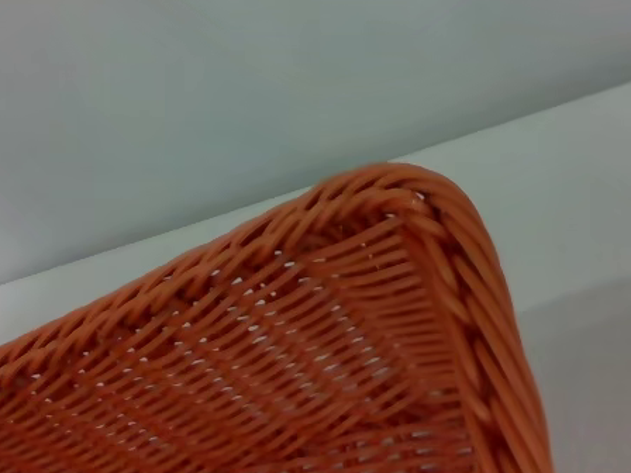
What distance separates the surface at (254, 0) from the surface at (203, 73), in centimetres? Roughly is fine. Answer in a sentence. As the crow flies, the surface at (254, 0) to the surface at (203, 73) is 6 centimetres.
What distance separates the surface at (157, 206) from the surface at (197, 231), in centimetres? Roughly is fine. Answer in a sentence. As the crow flies, the surface at (157, 206) to the surface at (197, 231) is 3 centimetres.
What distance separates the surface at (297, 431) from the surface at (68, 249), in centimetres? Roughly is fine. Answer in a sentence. As the crow flies, the surface at (297, 431) to the surface at (68, 249) is 34 centimetres.
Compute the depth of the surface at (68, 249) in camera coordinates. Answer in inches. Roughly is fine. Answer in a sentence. The range from the camera to the surface at (68, 249) is 25 inches.
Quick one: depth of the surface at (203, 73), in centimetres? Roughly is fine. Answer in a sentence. In this image, the depth of the surface at (203, 73) is roughly 48 centimetres.
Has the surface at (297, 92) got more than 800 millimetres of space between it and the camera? No
